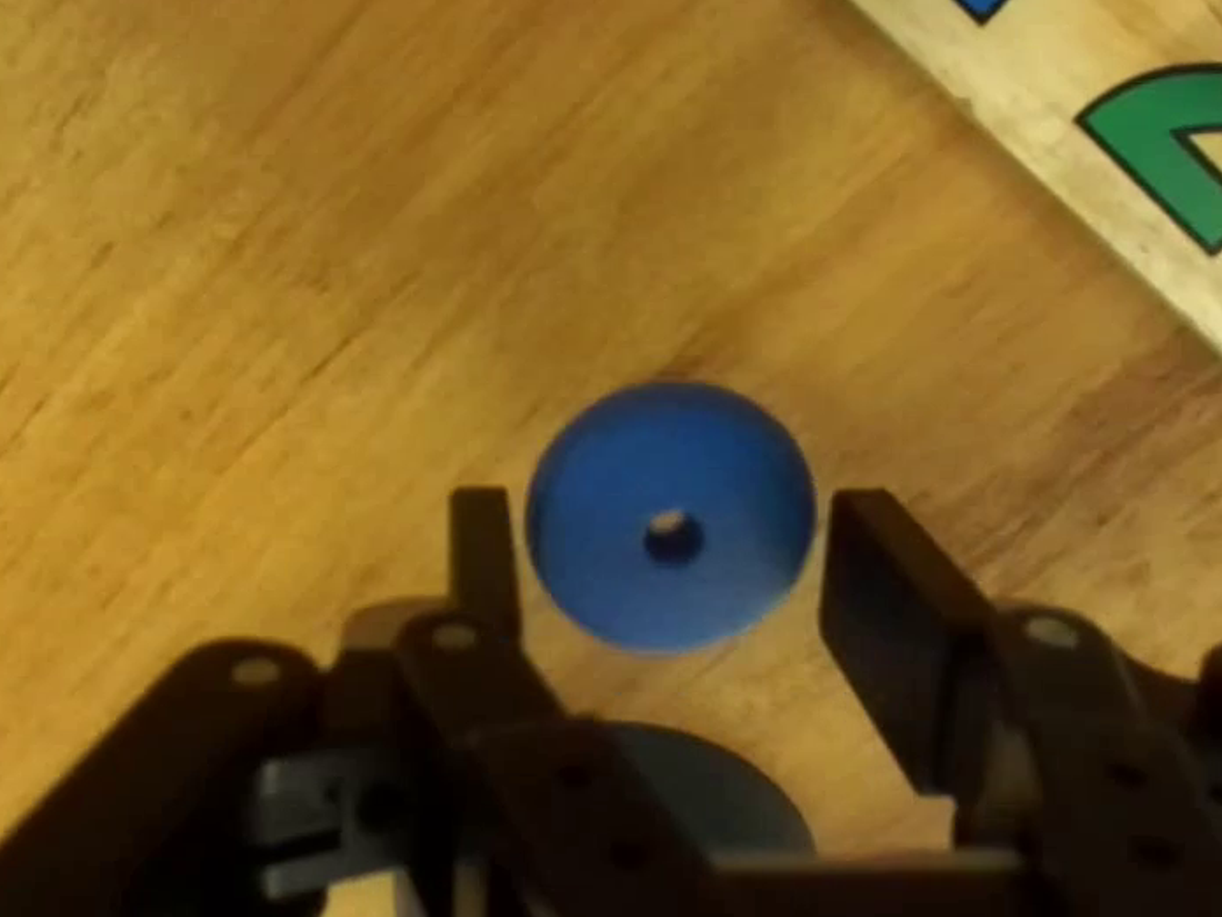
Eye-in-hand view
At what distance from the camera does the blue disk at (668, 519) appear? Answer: 17.3 centimetres or so.
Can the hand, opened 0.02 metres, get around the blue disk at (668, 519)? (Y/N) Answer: N
